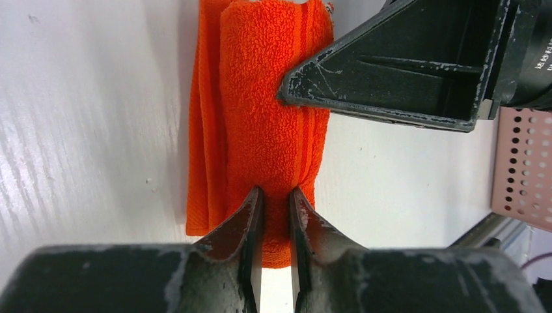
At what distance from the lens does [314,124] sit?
0.463 ft

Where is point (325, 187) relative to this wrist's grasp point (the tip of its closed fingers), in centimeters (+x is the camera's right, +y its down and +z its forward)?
(3.7, 0.5, 6.9)

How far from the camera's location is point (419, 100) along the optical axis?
0.12 meters

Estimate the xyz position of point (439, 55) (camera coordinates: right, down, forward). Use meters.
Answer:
(0.070, -0.045, 0.123)

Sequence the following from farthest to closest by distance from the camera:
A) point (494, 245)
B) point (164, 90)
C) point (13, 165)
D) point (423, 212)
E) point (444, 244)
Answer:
1. point (494, 245)
2. point (444, 244)
3. point (423, 212)
4. point (164, 90)
5. point (13, 165)

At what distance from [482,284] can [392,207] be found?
0.26 meters

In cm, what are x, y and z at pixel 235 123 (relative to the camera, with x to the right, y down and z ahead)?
(-2.2, -1.6, 13.5)

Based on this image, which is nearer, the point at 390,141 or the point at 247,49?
the point at 247,49

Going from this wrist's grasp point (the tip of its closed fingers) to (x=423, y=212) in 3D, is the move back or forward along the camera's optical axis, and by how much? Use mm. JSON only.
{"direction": "forward", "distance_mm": 166}

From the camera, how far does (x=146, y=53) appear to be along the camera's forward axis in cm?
13.4

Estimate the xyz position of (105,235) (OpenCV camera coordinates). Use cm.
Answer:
(-8.5, 3.8, 13.6)

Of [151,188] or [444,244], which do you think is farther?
[444,244]

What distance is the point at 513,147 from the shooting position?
39.0 cm

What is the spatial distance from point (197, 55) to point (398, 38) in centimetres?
9.6

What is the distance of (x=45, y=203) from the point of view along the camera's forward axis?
12.0cm

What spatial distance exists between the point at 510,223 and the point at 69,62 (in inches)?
24.79

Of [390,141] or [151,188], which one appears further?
[390,141]

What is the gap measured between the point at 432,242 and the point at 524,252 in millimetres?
438

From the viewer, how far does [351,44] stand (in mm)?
122

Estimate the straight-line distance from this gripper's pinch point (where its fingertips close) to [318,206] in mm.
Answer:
77

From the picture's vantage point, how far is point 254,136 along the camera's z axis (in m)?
0.13

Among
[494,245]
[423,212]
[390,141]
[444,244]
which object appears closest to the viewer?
[390,141]

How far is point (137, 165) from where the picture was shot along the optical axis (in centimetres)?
13.9

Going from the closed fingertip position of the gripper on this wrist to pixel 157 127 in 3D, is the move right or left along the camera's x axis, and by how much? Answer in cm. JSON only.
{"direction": "left", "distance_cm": 6.0}

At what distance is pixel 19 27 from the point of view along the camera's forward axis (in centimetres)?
10.8

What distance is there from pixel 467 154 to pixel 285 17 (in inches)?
13.47

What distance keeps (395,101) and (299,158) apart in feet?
0.17
